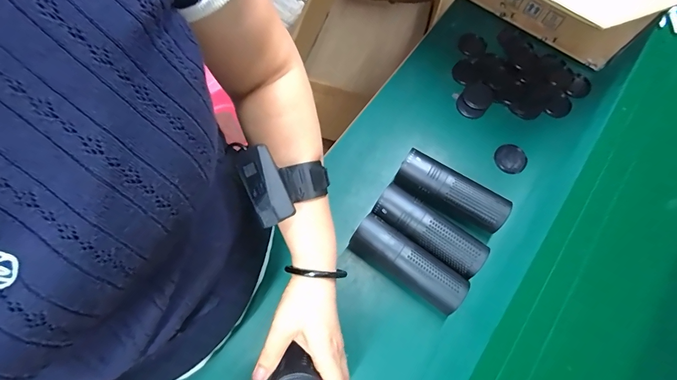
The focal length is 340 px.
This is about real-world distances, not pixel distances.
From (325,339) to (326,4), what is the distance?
4.394 feet

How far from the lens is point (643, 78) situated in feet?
4.95

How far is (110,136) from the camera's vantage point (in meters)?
0.14

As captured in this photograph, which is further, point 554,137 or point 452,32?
point 452,32

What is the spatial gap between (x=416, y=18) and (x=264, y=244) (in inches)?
50.70

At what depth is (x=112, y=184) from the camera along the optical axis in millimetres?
148

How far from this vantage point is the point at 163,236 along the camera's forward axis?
0.584ft

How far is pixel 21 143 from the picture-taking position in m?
0.13

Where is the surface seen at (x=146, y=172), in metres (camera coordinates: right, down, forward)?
(-0.088, -0.008, 0.157)

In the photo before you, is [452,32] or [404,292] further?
[452,32]

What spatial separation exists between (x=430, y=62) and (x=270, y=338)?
1.782 feet

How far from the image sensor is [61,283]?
5.79 inches

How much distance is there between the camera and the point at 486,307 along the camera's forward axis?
0.49 meters

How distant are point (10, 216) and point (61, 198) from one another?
0.02 m

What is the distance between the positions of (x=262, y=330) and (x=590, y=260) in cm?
80.8

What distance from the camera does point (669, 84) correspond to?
1506 millimetres

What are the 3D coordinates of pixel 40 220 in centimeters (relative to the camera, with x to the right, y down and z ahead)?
(-12.1, 1.2, 14.0)

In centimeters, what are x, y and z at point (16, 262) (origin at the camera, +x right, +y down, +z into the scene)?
(-13.2, 3.0, 14.1)

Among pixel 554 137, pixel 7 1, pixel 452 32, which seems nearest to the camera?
pixel 7 1

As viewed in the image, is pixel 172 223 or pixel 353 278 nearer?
pixel 172 223

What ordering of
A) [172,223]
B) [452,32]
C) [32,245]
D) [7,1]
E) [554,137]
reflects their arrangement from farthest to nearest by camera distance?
[452,32], [554,137], [172,223], [32,245], [7,1]

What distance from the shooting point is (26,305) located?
14.2 centimetres
